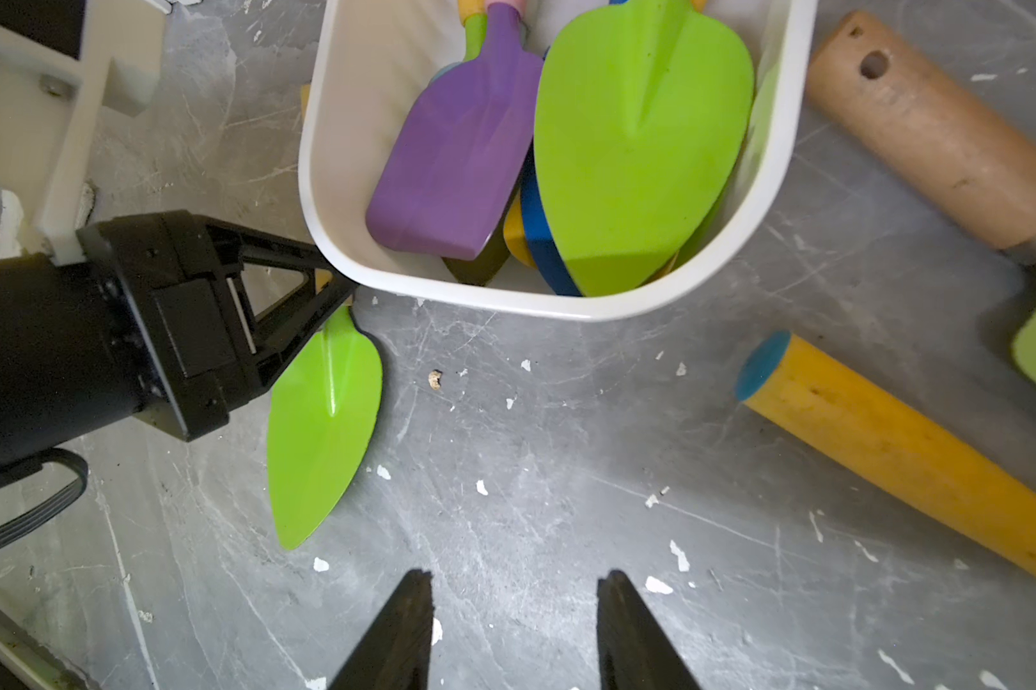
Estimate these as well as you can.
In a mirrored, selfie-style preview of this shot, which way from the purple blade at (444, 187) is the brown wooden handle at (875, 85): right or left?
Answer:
left
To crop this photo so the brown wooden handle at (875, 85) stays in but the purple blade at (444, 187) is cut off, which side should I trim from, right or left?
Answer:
left
